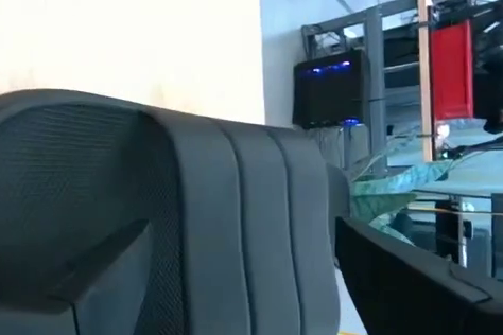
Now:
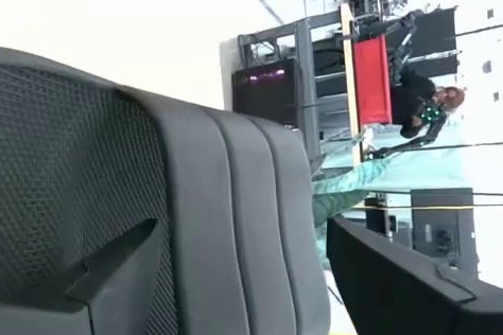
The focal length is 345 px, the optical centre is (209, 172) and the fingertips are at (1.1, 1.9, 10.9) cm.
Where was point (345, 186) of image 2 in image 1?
[395, 187]
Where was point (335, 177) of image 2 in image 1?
[385, 178]
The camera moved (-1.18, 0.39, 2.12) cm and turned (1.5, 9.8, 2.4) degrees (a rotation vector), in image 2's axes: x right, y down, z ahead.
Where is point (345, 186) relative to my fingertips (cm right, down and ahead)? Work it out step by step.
Match in image 1: (395, 187)
Lens distortion: small
Corrected for the turn = (395, 187) rotated by (-1.5, -9.8, -2.4) degrees = (325, 189)
Parallax in x = 325 − 345 = -20 px
Pixels from centre = 325 − 209 = 116 px
Depth = (focal length × move right − pixels from centre × move ahead) / parallax = (345 × (-1.18) − 116 × 2.12) / (-20) = (-407.1 − 245.92) / (-20) = -653.02 / (-20) = 32.7 cm
Right of the camera = (x − centre x) × depth / focal length = (345 − 209) × 32.7 / 345 = 12.9 cm
Down from the camera = (y − centre y) × depth / focal length = (186 − 172) × 32.7 / 345 = 1.3 cm
From the fingertips = (right, down, depth) − fingertips = (12.9, 1.3, 32.7) − (1.1, 1.9, 10.9) = (11.8, -0.6, 21.8) cm
If I closed now, would that point be between the fingertips? no
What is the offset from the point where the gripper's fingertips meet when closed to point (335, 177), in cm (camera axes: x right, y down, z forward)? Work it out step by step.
Match in image 1: (385, 178)
Lens distortion: small
Corrected for the turn = (385, 178) rotated by (-1.5, -9.8, -2.4) degrees = (316, 181)
Parallax in x = 316 − 335 = -19 px
Pixels from centre = 316 − 209 = 107 px
Depth = (focal length × move right − pixels from centre × move ahead) / parallax = (345 × (-1.18) − 107 × 2.12) / (-19) = (-407.1 − 226.84) / (-19) = -633.94 / (-19) = 33.4 cm
Right of the camera = (x − centre x) × depth / focal length = (335 − 209) × 33.4 / 345 = 12.2 cm
Down from the camera = (y − centre y) × depth / focal length = (177 − 172) × 33.4 / 345 = 0.5 cm
From the fingertips = (right, down, depth) − fingertips = (12.2, 0.5, 33.4) − (1.1, 1.9, 10.9) = (11.1, -1.4, 22.5) cm
If I closed now, would that point be between the fingertips? no
